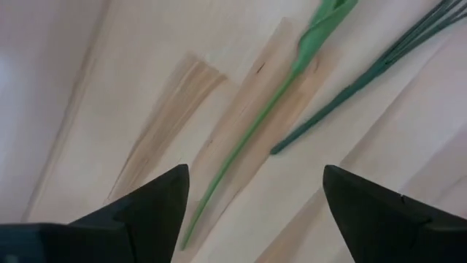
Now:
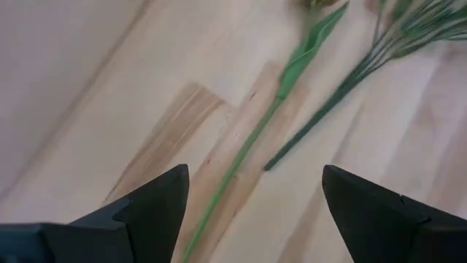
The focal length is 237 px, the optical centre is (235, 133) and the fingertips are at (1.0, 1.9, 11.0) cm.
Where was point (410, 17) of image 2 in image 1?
out of view
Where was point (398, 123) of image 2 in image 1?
out of view
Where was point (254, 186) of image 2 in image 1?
[257, 170]
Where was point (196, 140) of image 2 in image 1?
[197, 120]
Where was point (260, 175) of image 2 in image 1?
[265, 159]
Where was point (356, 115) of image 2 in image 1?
[406, 88]
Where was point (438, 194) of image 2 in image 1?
out of view
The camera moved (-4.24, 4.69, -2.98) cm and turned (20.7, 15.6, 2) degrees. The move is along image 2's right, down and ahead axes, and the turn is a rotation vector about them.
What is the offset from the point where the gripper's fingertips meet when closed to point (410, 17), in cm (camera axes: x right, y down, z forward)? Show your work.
Same point in image 1: out of view, so can't triangulate
Estimated depth: about 21.4 cm
Right of the camera: about 16.0 cm
Down from the camera: about -10.7 cm
Offset = (right, down, depth) - fingertips = (16.0, -10.7, 21.4) - (1.0, 1.9, 11.0) = (15.0, -12.6, 10.4) cm
Between the fingers? no
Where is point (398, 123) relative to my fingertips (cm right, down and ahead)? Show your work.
Same point in image 1: out of view, so can't triangulate
Estimated depth: about 21.9 cm
Right of the camera: about 15.3 cm
Down from the camera: about -0.9 cm
Offset = (right, down, depth) - fingertips = (15.3, -0.9, 21.9) - (1.0, 1.9, 11.0) = (14.3, -2.8, 10.9) cm
Between the fingers? no
